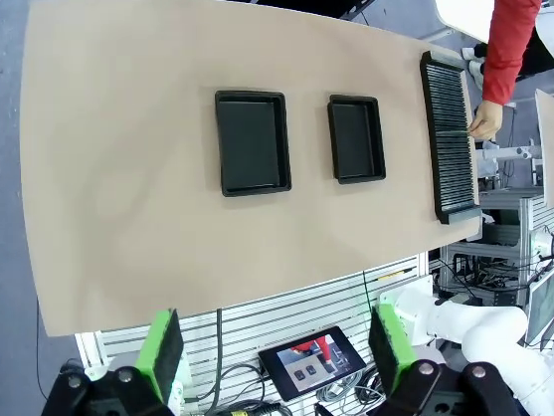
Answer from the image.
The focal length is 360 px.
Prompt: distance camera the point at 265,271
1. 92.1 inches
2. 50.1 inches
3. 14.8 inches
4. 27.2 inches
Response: 4

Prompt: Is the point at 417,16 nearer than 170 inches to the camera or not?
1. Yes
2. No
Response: 1

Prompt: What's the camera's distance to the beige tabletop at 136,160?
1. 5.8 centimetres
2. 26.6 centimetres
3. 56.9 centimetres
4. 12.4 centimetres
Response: 3

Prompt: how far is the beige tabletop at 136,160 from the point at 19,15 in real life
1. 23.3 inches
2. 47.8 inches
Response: 2

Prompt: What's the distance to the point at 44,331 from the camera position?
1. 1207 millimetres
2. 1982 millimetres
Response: 1

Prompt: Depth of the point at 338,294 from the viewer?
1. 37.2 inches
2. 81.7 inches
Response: 1

